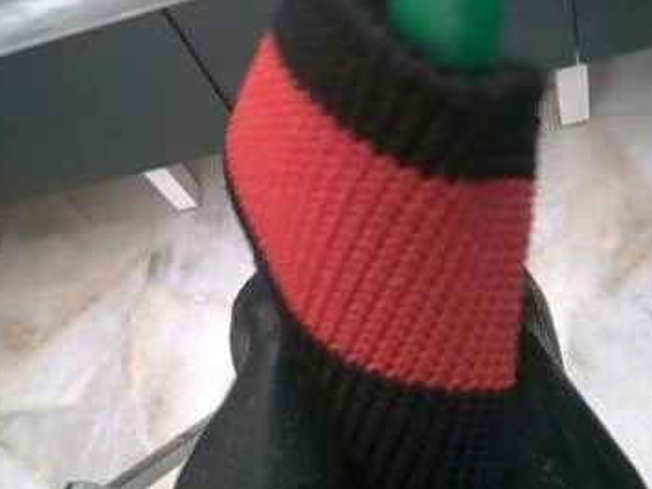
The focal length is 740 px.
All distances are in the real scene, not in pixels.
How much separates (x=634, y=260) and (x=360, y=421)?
0.837 m

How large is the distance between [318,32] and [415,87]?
0.037 ft

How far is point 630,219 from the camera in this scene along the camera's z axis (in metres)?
0.845

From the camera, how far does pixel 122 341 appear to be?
100.9cm

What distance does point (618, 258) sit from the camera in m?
0.830

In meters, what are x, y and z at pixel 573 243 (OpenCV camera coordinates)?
(0.287, 0.000, 0.856)

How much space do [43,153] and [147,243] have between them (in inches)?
10.32

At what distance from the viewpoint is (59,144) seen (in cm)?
83.3

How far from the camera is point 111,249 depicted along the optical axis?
1.100 metres

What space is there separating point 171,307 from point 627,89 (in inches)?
25.83

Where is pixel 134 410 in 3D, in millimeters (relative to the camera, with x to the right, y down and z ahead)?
(-247, 215, 946)

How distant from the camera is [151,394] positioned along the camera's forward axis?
95.0 cm

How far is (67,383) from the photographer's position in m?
1.006

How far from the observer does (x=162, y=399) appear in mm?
941

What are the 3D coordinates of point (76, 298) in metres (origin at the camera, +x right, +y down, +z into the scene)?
(-0.366, 0.080, 1.078)

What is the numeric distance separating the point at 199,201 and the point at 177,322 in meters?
0.192

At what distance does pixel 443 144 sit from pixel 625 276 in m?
0.820

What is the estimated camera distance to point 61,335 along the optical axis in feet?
3.456
